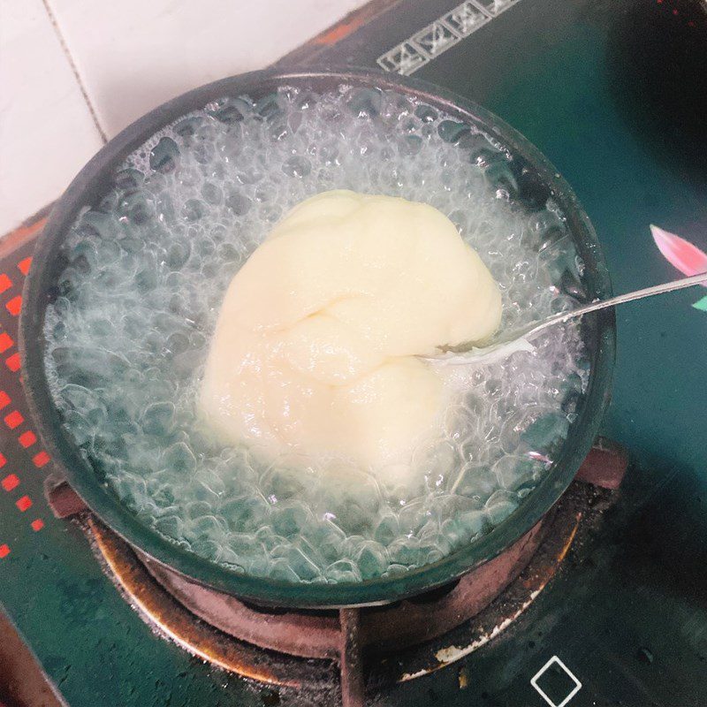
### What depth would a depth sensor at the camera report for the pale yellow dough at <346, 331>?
41.5 centimetres

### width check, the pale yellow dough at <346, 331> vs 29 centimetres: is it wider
no

